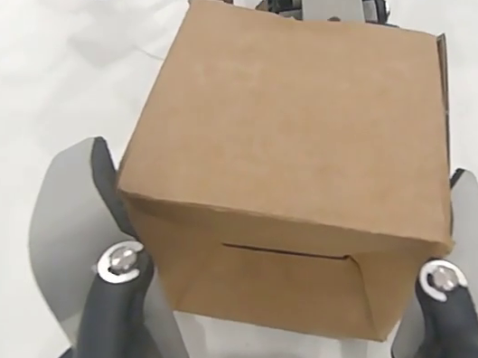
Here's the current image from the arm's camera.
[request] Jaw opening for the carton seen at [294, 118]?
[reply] 80 mm
